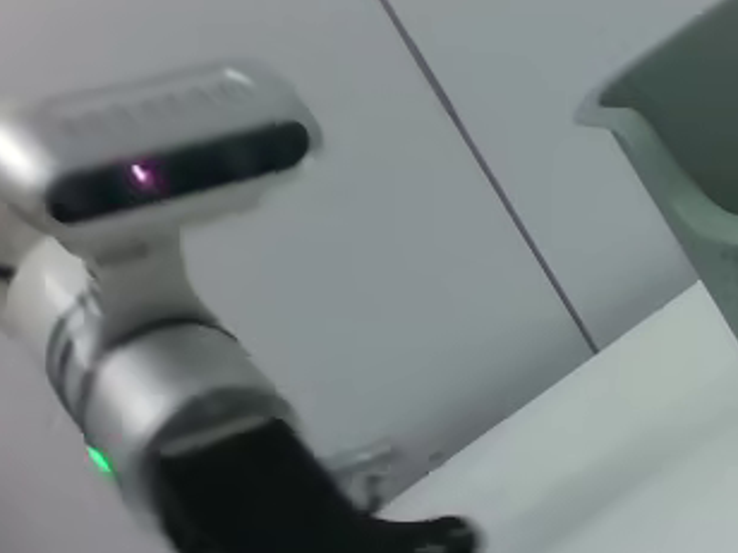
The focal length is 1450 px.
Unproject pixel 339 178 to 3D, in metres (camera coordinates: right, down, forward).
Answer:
(-0.018, -0.059, 0.871)

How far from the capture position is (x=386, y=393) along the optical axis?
89.8 cm

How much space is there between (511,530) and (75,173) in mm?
349

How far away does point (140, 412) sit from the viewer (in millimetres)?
463

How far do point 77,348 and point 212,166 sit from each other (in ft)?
0.288

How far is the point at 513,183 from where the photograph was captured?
894mm

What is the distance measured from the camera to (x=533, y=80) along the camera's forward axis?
886 millimetres

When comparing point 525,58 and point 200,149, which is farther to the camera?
point 525,58

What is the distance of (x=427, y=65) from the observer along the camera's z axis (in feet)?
2.863

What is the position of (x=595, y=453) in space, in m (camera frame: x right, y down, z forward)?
(0.113, 0.089, 0.721)

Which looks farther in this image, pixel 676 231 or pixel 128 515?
pixel 128 515

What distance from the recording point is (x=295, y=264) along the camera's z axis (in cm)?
87.4

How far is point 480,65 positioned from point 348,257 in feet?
0.463

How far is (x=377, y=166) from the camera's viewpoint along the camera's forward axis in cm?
87.4

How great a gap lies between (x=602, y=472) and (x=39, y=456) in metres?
0.342

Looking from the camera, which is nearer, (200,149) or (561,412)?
(200,149)

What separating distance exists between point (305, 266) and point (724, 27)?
1.341 feet

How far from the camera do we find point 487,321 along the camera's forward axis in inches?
35.62

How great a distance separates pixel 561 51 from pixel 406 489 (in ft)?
0.946

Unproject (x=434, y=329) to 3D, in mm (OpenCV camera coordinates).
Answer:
(41, 33, 898)

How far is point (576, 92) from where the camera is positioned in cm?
89.2
